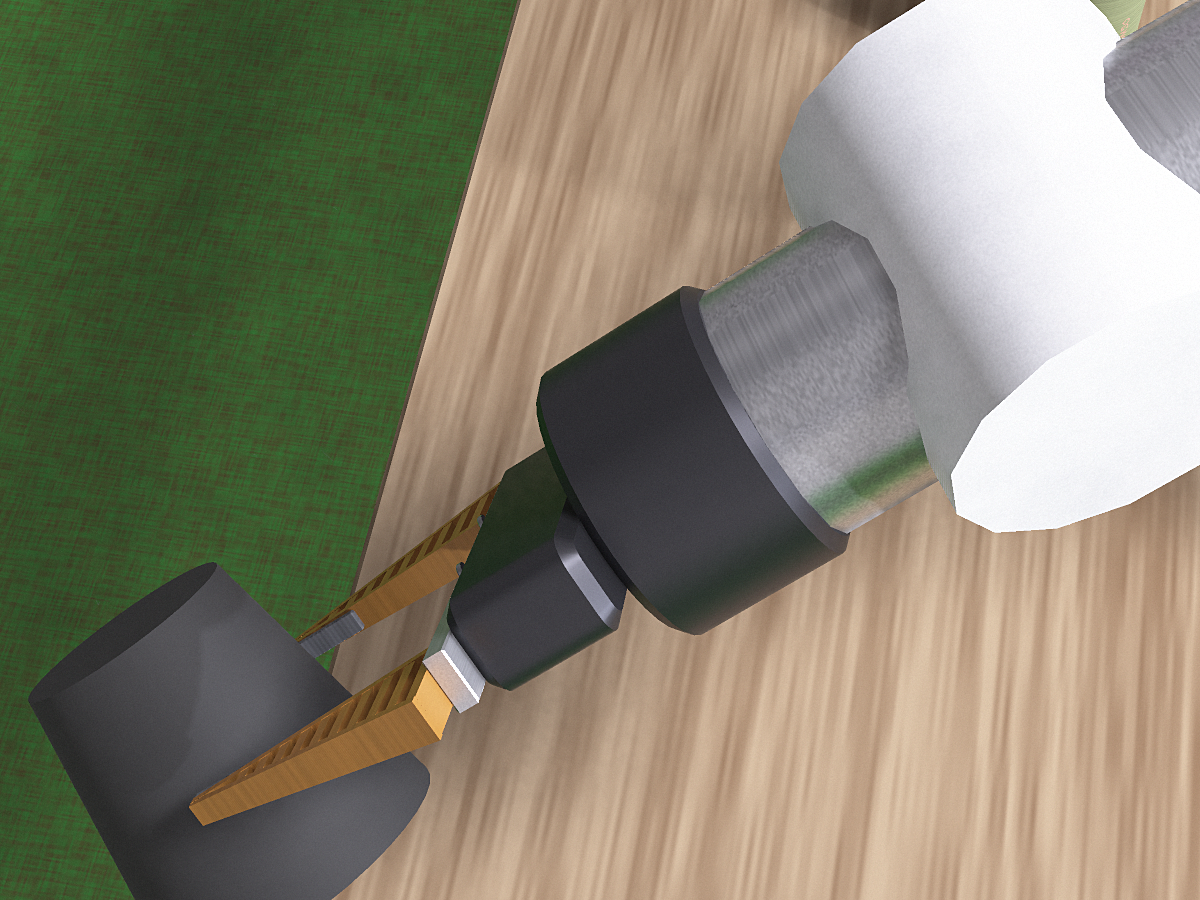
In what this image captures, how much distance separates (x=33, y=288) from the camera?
6.513 feet

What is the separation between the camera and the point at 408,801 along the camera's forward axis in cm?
54.0

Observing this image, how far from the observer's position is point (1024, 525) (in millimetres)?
494

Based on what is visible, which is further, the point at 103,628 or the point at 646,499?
the point at 103,628

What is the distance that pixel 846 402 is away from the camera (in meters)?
0.47

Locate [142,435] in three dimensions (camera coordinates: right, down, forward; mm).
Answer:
(-405, -13, 1895)

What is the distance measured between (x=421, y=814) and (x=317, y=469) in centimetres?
120.0

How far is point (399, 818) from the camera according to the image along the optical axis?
53.5cm

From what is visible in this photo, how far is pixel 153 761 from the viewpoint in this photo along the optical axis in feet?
1.70

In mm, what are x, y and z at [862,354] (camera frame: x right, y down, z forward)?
(58, -21, 471)

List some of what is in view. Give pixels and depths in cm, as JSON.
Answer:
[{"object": "cup", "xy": [198, 725], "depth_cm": 51.7}]

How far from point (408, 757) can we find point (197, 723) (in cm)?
6.3

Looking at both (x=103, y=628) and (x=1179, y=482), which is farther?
(x=1179, y=482)

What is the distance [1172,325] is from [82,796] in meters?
0.29

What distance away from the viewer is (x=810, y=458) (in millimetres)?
478

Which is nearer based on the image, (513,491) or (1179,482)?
(513,491)

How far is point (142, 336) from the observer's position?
6.411 ft

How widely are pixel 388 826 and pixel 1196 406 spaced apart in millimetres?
219
